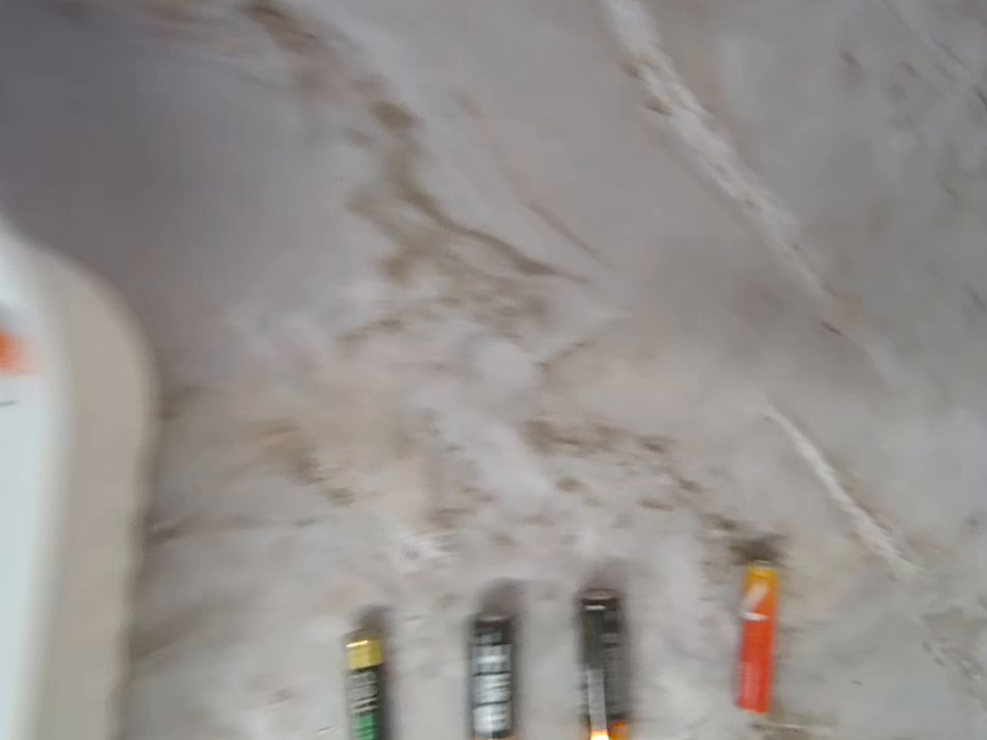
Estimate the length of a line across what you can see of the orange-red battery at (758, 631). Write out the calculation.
Physical size ~ 4.4 cm
Edges: (755, 712), (761, 561)
Size in pixels = sqrt((761 - 755)**2 + (712 - 561)**2) = 151 px
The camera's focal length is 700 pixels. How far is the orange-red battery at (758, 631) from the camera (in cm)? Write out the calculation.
Depth = focal length * physical size / size in pixels = 700 * 4.4 / 151 = 20.4 cm
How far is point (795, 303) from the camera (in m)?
0.211
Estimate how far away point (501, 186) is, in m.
0.203
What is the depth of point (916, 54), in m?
0.208
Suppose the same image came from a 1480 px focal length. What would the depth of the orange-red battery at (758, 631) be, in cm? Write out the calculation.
Depth = focal length * physical size / size in pixels = 1480 * 4.4 / 151 = 43.1 cm
